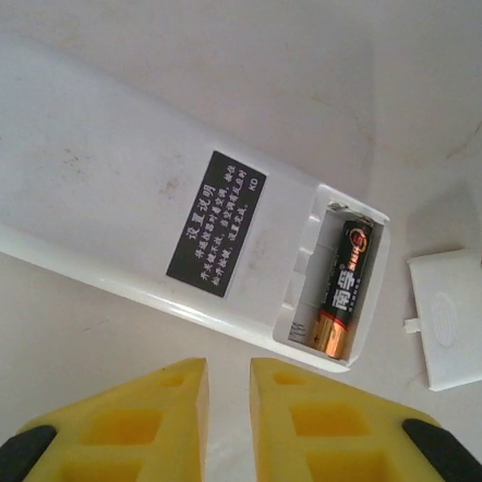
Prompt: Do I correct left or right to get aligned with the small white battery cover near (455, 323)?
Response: From what I can see, right.

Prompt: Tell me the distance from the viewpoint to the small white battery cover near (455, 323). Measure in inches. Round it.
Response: The small white battery cover near (455, 323) sits about 6 inches away.

